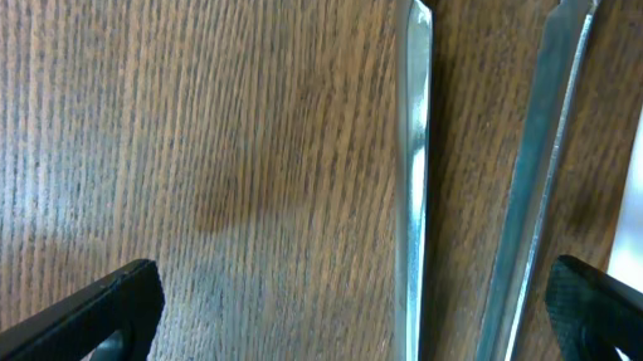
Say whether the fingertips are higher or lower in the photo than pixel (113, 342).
higher
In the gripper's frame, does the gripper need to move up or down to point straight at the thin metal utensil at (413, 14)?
up
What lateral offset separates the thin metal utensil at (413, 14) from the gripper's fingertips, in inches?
0.5 inches to the right
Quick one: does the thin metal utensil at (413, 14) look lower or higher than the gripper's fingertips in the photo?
higher
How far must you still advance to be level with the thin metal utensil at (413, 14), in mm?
25 millimetres
